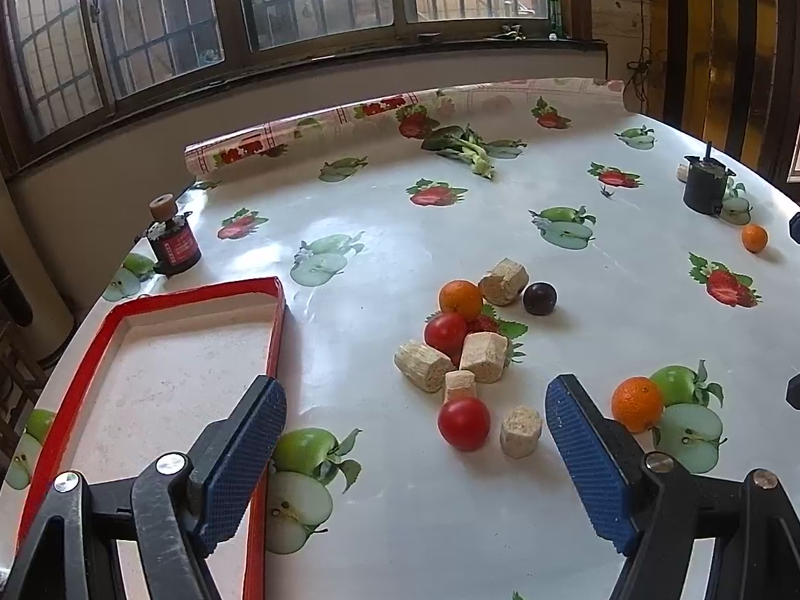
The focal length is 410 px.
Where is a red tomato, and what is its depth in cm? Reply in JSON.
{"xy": [462, 417], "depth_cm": 22.7}
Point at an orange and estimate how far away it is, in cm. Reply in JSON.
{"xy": [637, 405], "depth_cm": 21.3}
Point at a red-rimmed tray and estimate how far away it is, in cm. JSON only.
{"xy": [170, 364], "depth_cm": 31.4}
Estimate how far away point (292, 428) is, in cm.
26.1
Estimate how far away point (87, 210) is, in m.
1.404
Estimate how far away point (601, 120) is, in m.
0.725
